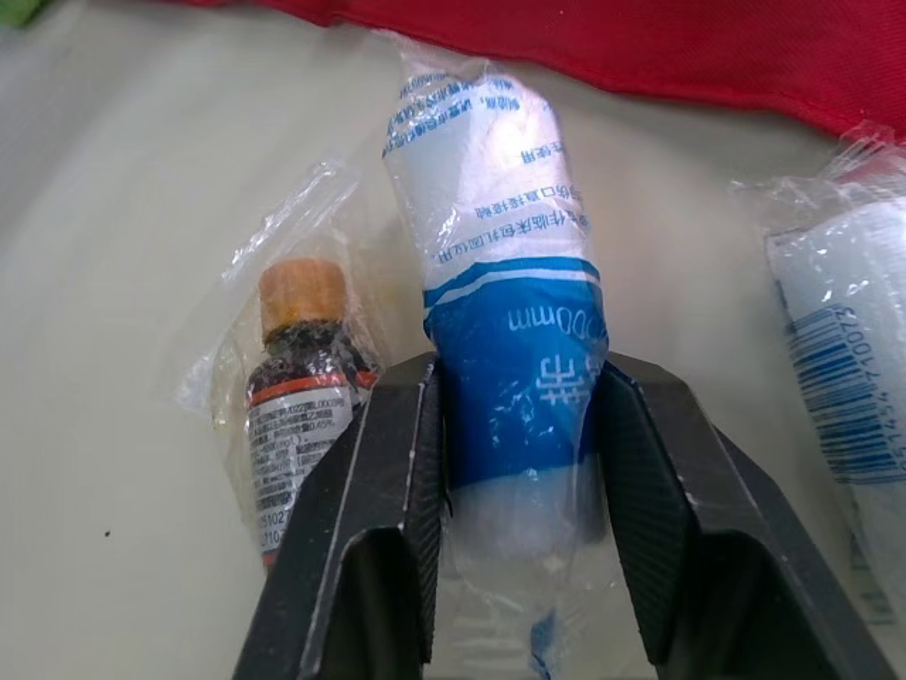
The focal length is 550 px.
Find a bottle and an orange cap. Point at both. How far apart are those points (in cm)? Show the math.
Bottle: pixel (313, 378), depth ≈ 11.1 cm
Orange cap: pixel (297, 289), depth ≈ 12.0 cm
Gap across the image ≈ 2.0 cm
Depth gap = 12.0 - 11.1 = 0.9 cm
Straight-line distance = √(gap across the image² + depth gap²) = √(2.0² + 0.9²) = 2.2 cm
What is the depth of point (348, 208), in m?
0.140
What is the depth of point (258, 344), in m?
0.129
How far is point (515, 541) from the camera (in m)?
0.079
